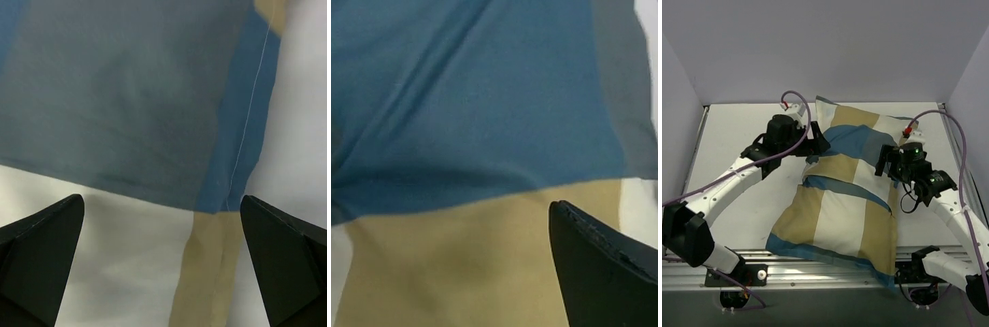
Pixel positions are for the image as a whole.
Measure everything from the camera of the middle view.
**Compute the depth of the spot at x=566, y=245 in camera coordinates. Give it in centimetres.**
13.4 cm

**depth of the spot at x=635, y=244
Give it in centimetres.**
10.5 cm

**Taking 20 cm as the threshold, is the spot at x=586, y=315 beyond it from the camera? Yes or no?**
no

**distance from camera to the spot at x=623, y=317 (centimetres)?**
9.1 cm

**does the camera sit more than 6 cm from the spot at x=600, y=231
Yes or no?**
yes

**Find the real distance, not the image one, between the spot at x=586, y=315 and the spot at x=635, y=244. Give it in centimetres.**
2.5 cm

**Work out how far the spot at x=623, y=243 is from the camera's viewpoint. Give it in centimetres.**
10.5 cm

